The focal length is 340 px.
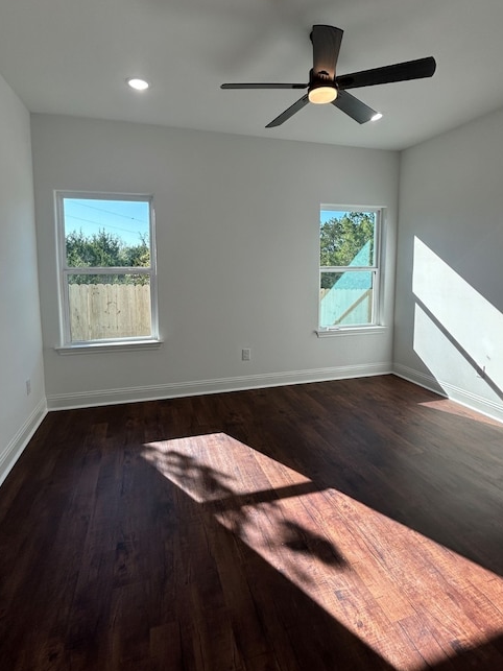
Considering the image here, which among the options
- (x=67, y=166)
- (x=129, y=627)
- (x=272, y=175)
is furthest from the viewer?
(x=272, y=175)

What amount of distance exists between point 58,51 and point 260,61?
1277mm

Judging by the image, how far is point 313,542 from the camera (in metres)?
1.87

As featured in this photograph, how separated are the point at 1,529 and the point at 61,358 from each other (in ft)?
5.46

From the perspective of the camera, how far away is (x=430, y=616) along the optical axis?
59.2 inches

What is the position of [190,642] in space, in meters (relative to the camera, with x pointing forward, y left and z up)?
(1.43, 0.22, -1.11)

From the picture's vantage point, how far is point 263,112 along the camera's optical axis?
2.80 meters

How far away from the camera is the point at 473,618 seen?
1.49 meters

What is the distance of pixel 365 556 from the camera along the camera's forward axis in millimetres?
1780

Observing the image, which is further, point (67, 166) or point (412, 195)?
point (412, 195)

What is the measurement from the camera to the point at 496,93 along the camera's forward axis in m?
2.45

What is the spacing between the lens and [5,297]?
95.5 inches

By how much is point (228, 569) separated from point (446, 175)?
149 inches

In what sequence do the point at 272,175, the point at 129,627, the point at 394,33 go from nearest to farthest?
the point at 129,627
the point at 394,33
the point at 272,175

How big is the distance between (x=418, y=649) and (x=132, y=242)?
3384 millimetres

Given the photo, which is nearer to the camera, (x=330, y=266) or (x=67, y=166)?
(x=67, y=166)

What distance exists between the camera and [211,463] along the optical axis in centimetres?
254

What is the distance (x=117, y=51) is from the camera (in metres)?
1.96

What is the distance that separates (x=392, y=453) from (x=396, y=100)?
2790mm

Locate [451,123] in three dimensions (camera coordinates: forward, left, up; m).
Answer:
(3.04, -1.93, 2.06)

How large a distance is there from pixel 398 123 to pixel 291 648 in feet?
12.4

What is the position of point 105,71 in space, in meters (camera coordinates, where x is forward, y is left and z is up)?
(2.18, 1.01, 1.85)

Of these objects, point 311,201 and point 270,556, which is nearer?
point 270,556
